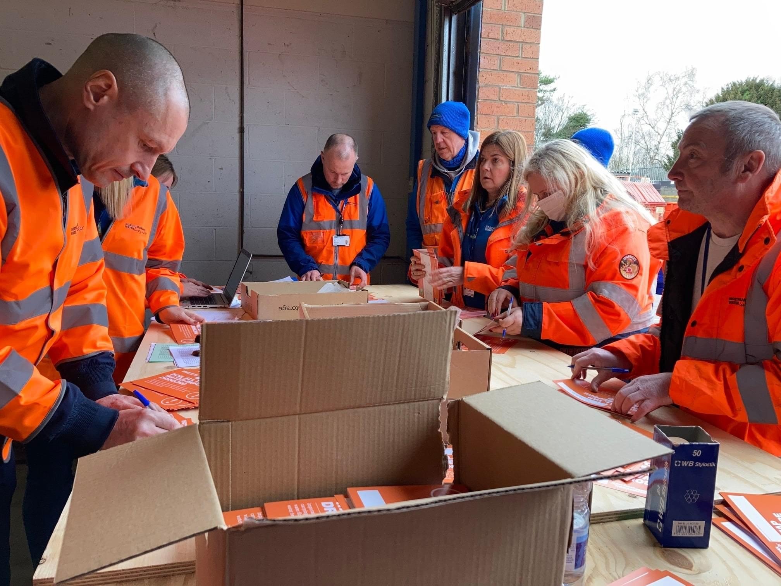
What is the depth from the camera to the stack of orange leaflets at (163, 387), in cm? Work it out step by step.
Opposite edges: (121, 385), (199, 377)
True size across the view ≈ 21.0 cm
Size in pixels = √((199 − 121)² + (385 − 377)²) = 78 px
Focal length ≈ 590 px
Depth = focal length × true size / size in pixels = 590 × 21.0 / 78 = 158.8 cm
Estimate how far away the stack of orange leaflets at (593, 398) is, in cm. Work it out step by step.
Opposite edges: (553, 382), (625, 383)
True size across the view ≈ 20.4 cm
Size in pixels = √((625 − 553)² + (383 − 382)²) = 72 px
Depth = focal length × true size / size in pixels = 590 × 20.4 / 72 = 167.2 cm
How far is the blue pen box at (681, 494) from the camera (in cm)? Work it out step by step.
Opposite edges: (688, 425), (674, 547)
True size across the view ≈ 19.1 cm
Size in pixels = √((688 − 674)² + (547 − 425)²) = 123 px
Depth = focal length × true size / size in pixels = 590 × 19.1 / 123 = 91.6 cm
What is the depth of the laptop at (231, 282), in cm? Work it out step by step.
Opposite edges: (185, 308), (252, 254)
True size across the view ≈ 41.3 cm
Size in pixels = √((252 − 185)² + (308 − 254)²) = 86 px
Depth = focal length × true size / size in pixels = 590 × 41.3 / 86 = 283.3 cm
